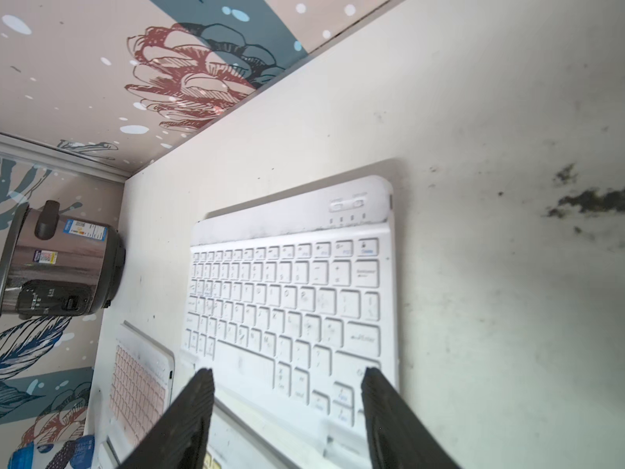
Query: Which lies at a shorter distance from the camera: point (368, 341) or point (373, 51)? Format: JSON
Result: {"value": "point (368, 341)"}
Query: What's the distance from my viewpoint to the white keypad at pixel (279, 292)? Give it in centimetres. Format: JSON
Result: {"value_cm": 20.0}
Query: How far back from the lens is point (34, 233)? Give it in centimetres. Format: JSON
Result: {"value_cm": 41.7}
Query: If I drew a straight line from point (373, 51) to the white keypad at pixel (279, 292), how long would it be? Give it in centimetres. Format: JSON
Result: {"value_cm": 17.9}
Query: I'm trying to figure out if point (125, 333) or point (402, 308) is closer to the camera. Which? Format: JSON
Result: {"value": "point (402, 308)"}
